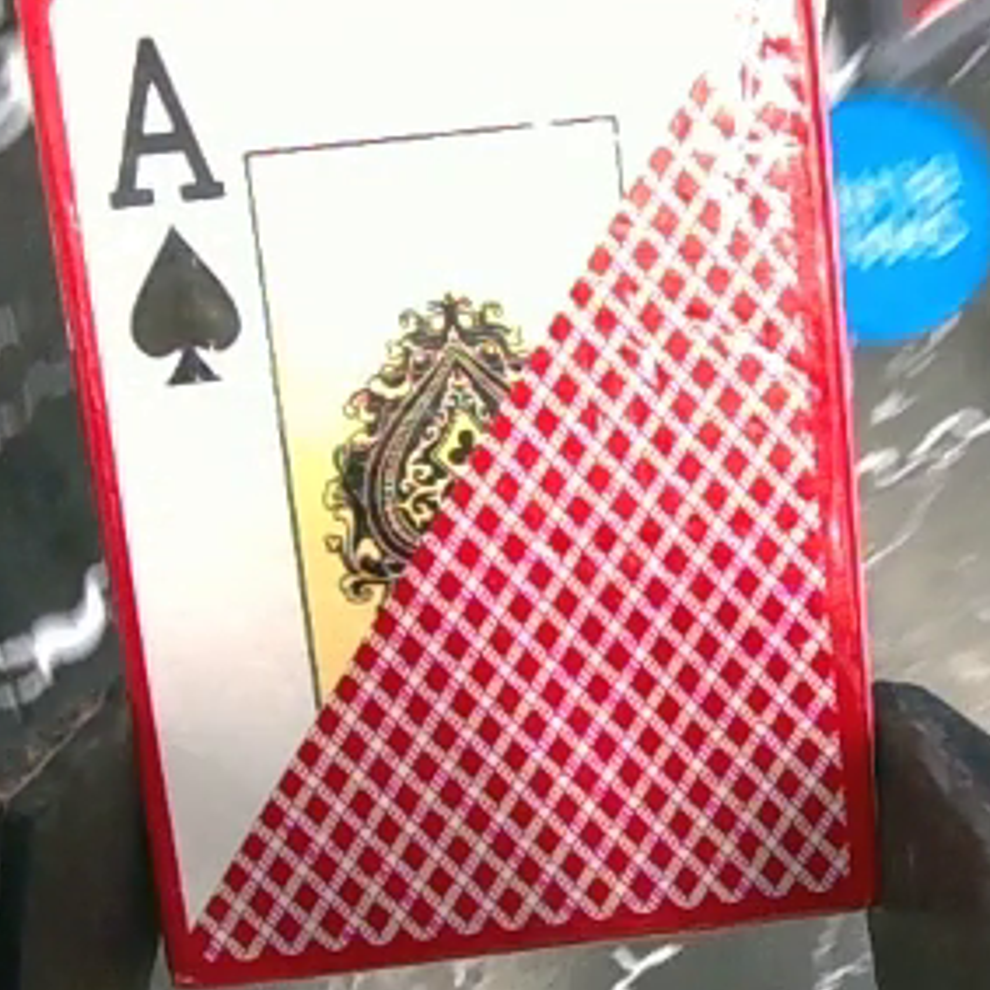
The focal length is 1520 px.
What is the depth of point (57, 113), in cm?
11.9
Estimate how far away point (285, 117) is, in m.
0.120
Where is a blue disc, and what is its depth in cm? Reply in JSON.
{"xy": [918, 187], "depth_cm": 30.8}
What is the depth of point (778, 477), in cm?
12.5
